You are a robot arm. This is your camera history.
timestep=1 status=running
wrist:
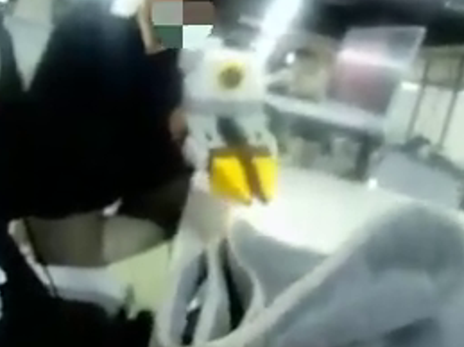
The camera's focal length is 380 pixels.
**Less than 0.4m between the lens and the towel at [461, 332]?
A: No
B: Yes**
B

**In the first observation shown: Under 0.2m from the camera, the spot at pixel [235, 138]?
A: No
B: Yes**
A

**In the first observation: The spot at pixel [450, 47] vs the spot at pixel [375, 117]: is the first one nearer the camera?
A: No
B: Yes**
A

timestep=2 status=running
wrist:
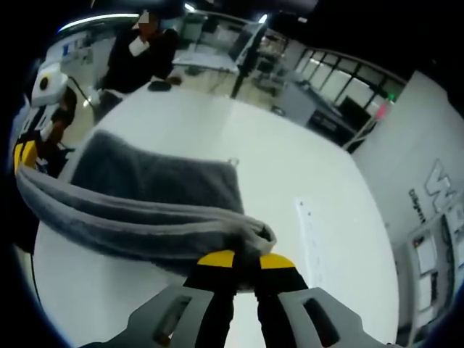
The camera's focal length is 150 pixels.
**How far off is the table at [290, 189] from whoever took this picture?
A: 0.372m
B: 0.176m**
A

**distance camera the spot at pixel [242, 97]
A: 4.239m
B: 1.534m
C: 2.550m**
C

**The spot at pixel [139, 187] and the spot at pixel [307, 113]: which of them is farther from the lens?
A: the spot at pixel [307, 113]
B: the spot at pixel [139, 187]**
A

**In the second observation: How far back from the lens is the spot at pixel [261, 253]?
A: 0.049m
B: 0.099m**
B

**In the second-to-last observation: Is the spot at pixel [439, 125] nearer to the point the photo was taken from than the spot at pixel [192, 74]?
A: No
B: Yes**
A

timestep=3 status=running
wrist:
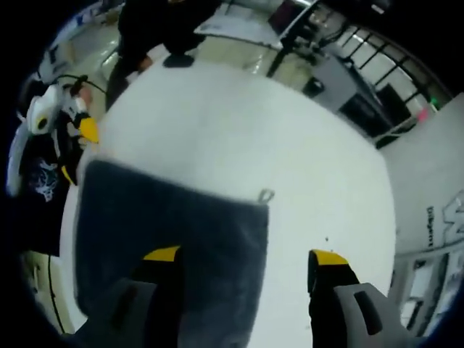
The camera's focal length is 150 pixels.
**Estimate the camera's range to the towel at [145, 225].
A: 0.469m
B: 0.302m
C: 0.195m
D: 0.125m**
C

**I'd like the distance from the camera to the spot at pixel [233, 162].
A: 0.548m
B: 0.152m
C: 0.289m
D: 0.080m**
C

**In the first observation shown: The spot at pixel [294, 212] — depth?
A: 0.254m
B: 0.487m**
B

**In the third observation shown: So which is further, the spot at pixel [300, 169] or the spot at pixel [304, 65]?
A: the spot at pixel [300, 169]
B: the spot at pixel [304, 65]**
B

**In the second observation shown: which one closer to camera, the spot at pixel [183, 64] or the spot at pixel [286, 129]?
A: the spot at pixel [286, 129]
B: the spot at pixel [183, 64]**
B

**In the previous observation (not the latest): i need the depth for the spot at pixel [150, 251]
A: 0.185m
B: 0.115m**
B

